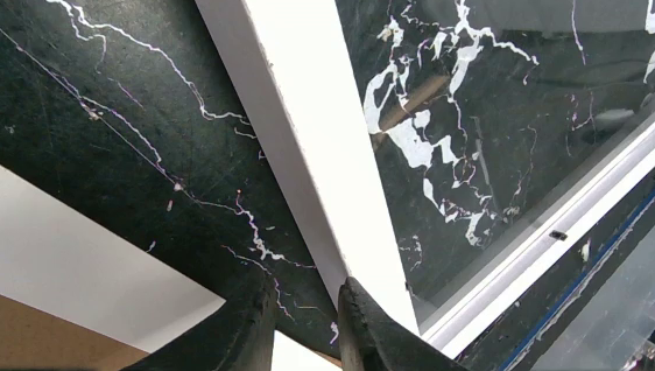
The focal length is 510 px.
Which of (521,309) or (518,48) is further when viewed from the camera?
(521,309)

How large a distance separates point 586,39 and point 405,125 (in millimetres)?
106

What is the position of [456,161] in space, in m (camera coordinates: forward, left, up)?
(0.202, -0.051, 0.009)

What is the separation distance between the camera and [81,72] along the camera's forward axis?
0.10 metres

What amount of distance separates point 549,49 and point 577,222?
8.9 centimetres

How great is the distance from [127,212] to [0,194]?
0.03 metres

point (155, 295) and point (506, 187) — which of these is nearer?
point (155, 295)

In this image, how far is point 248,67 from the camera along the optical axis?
0.356ft

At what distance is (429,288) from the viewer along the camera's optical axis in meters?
0.23

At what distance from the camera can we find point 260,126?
0.420ft

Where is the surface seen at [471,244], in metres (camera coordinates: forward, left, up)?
(0.242, -0.069, -0.028)

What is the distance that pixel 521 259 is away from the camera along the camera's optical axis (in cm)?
23.4

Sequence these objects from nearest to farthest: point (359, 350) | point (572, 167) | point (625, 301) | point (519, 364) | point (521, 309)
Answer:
point (359, 350), point (572, 167), point (521, 309), point (519, 364), point (625, 301)

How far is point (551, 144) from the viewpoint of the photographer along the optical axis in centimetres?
24.5

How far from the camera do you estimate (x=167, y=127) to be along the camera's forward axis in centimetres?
12.0

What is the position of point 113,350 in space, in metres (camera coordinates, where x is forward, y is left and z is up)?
(0.134, 0.059, -0.045)

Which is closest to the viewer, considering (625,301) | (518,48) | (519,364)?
(518,48)

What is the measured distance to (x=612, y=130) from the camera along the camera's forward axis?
0.924 ft

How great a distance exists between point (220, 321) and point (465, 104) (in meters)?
0.13

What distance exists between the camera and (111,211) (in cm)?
12.0

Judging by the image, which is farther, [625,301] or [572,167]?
[625,301]

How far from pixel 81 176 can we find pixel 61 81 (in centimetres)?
2.2

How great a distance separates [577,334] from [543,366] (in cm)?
4.9
